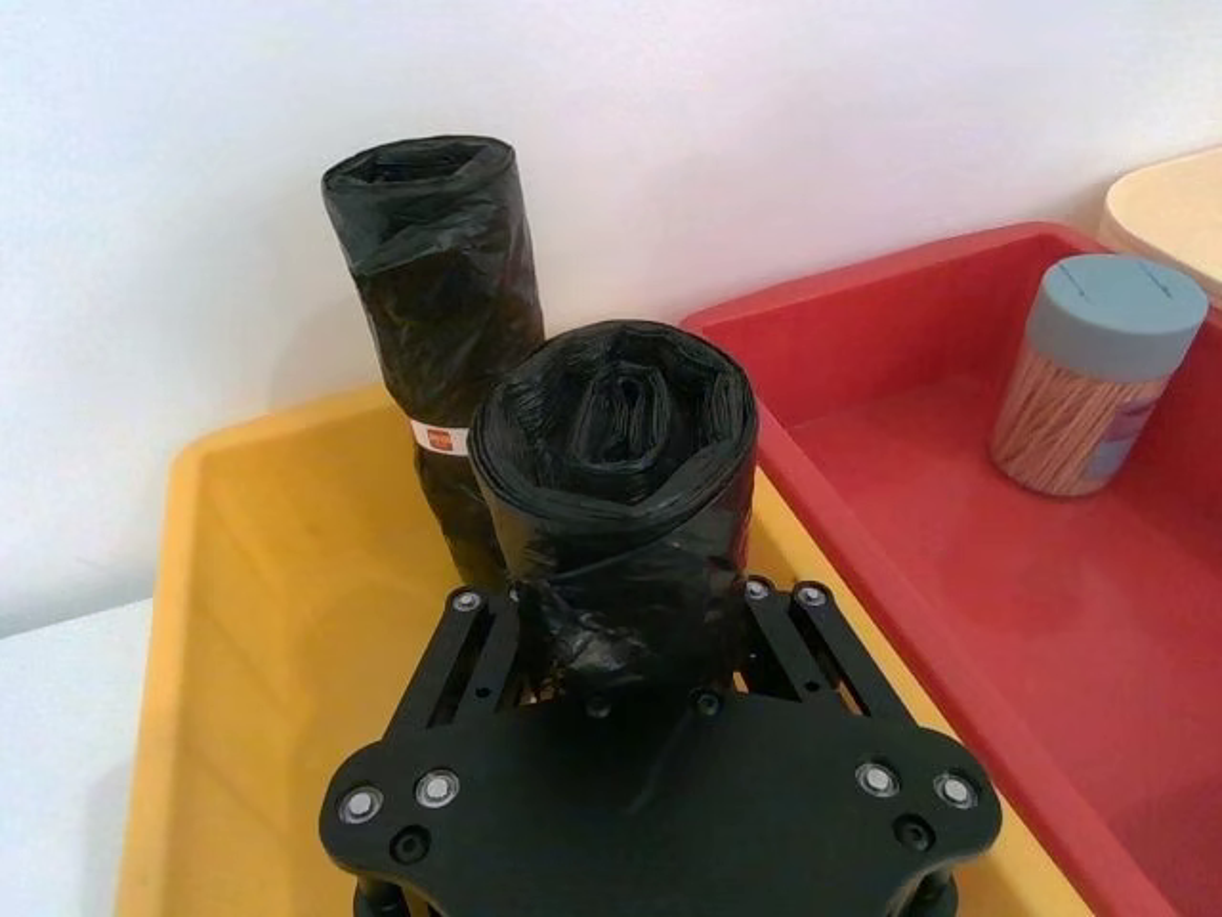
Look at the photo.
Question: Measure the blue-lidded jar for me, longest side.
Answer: about 9.2cm

